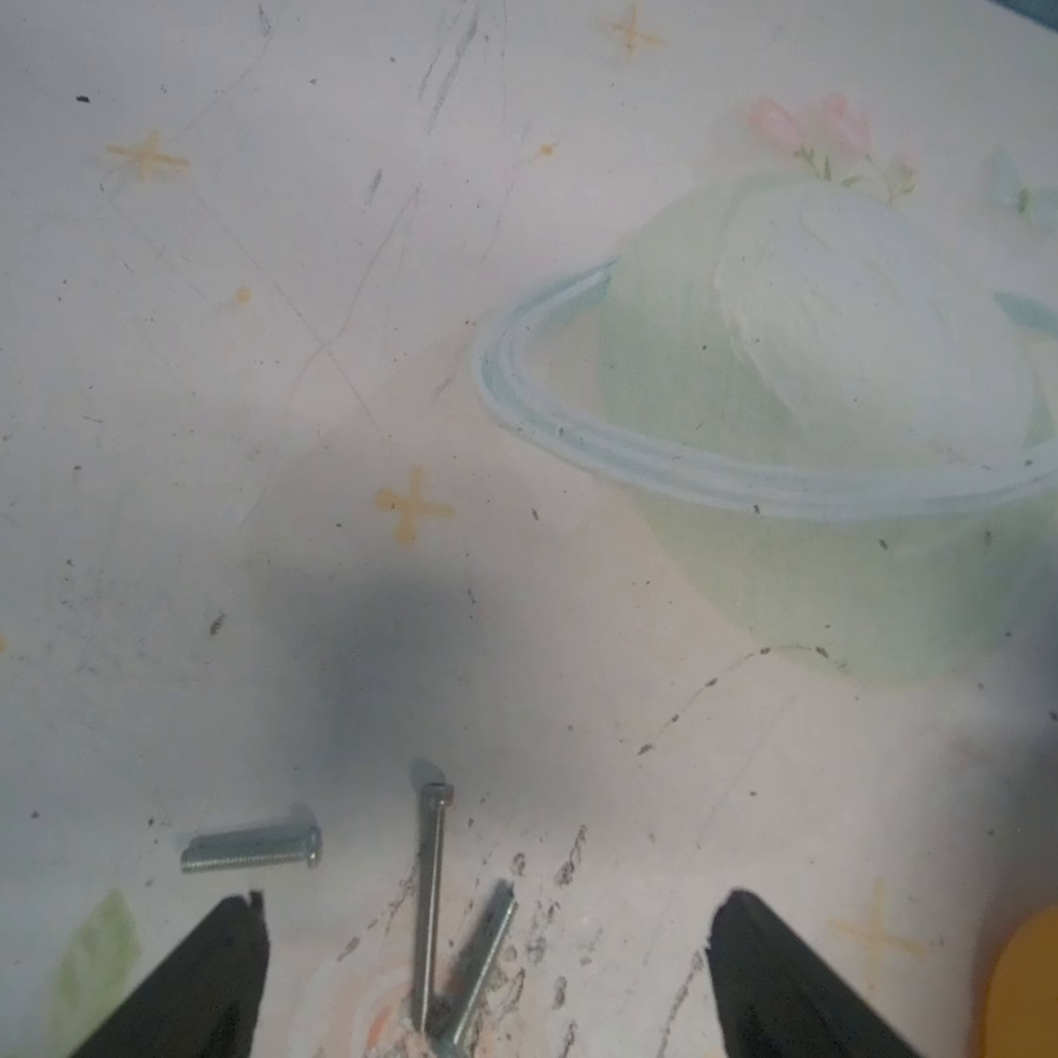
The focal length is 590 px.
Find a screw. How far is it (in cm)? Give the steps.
Position in the image: (266, 846)
Edge pixels: (183, 851), (321, 846)
Span in pixels = √((321 - 183)² + (851 - 846)²) = 138 px
Physical span ≈ 3.3 cm
Distance = focal length · physical span / span in pixels = 590 · 3.3 / 138 = 14.1 cm
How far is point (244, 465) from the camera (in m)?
0.171
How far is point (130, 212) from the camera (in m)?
0.182
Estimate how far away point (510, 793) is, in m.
0.166
